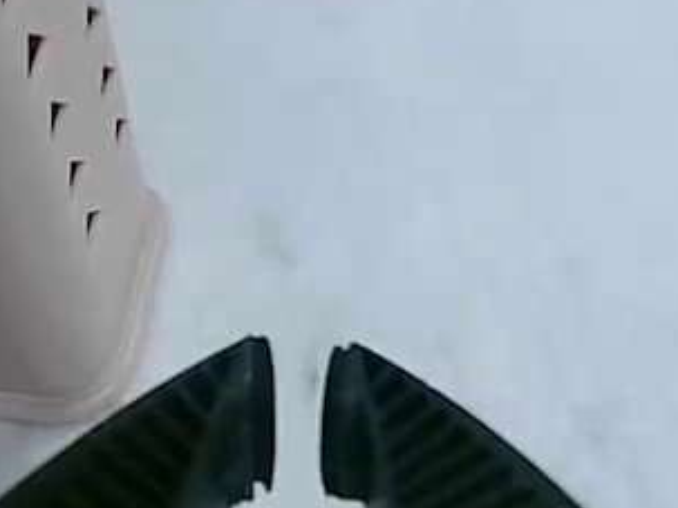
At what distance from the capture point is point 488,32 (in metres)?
0.314

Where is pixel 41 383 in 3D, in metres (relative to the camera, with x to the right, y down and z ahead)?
(-0.067, 0.029, 0.227)

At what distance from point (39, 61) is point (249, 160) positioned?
115 millimetres

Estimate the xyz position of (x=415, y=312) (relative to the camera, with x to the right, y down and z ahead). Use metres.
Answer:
(0.019, 0.014, 0.251)

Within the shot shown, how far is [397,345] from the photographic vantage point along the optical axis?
246mm

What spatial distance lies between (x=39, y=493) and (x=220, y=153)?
18.7 centimetres

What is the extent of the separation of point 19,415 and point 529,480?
0.510 ft

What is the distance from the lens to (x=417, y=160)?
0.282m

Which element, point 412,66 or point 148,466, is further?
point 412,66

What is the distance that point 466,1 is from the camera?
0.322 metres

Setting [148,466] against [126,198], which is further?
[126,198]

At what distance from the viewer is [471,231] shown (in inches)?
10.51

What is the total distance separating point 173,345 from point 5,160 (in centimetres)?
8.9

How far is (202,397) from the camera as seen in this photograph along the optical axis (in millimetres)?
129

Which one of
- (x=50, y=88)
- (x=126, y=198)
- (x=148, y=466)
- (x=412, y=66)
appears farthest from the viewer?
(x=412, y=66)

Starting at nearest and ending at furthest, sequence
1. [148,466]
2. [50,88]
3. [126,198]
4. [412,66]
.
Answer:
[148,466] < [50,88] < [126,198] < [412,66]

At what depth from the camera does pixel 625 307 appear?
0.252 m

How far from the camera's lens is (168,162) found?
11.12 inches

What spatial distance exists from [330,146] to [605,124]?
80mm

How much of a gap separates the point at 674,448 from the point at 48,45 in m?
0.160

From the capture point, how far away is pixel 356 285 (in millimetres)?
257

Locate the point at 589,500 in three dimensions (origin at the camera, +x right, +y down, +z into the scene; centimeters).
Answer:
(5.5, 5.4, 22.3)

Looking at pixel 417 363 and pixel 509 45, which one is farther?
pixel 509 45
